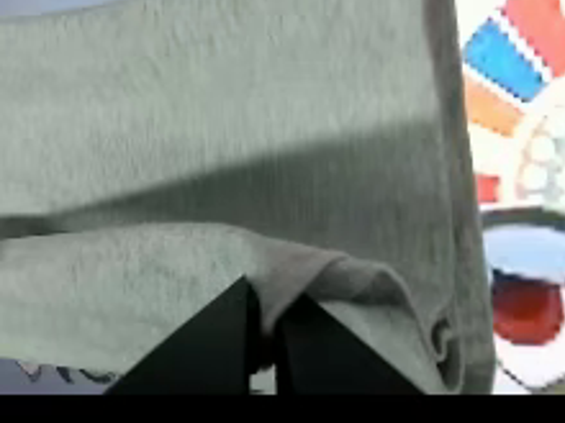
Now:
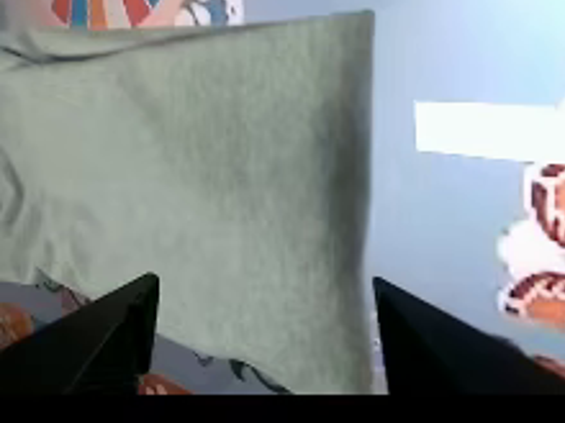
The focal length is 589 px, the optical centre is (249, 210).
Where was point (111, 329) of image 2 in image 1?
on the gripper
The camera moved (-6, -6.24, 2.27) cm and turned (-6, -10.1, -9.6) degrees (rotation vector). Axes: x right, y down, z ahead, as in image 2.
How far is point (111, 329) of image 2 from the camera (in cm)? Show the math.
Match in image 1: it moves with the camera, so can't triangulate
Depth ≈ 15.3 cm
